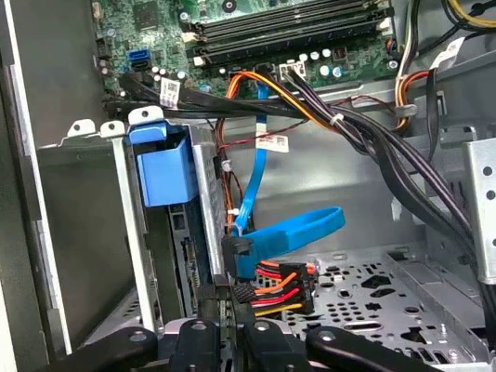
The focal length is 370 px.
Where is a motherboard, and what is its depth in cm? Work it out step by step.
Position in the image: (195, 7)
Endpoints: (93, 15), (393, 12)
Span in pixels = sqrt((393 - 93)**2 + (15 - 12)**2) = 300 px
Actual span ~ 24.3 cm
Distance = focal length * actual span / span in pixels = 370 * 24.3 / 300 = 30.0 cm
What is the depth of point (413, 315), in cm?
21.3
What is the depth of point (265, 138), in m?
0.263
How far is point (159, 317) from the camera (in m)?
0.189
